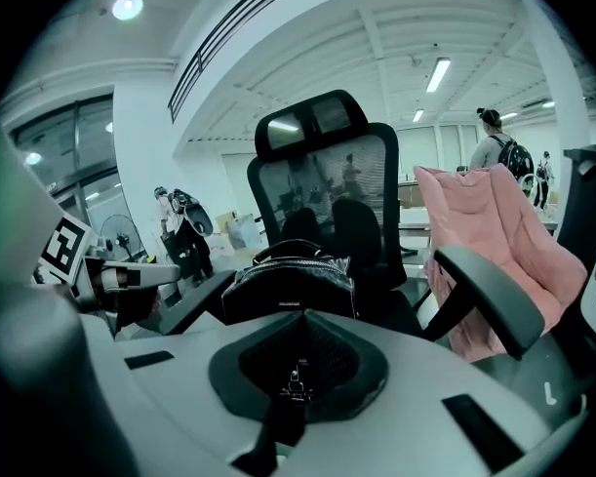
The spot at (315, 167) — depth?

446 mm

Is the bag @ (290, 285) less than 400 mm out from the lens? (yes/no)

yes

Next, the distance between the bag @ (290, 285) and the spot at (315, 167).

383 mm

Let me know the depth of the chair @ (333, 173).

431 mm

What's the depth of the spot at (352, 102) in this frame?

315 mm

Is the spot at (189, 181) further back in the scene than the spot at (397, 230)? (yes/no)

yes

